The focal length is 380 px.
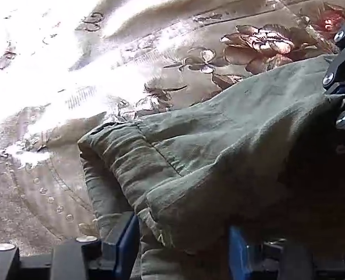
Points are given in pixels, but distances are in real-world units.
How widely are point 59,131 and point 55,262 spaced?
23.6 centimetres

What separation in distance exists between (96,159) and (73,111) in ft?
0.274

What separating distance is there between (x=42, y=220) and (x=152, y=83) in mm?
172

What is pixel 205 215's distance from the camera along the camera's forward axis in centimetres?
15.7

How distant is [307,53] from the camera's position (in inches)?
15.64

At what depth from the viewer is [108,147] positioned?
9.56 inches

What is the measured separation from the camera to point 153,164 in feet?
0.720

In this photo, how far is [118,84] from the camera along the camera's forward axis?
1.204 ft

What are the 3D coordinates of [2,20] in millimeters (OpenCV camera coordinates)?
(-240, -168, 479)

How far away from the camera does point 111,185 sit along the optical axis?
260 millimetres

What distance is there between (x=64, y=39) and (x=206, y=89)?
0.199 m

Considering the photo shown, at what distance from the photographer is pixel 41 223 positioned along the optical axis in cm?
25.7

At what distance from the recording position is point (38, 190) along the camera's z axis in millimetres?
273

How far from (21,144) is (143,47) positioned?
0.185 metres

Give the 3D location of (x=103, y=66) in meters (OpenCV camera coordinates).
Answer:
(-0.075, -0.079, 0.398)

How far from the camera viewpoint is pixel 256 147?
0.486 feet

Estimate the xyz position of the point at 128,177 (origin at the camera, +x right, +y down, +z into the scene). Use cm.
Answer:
(-2.6, 2.2, 22.2)
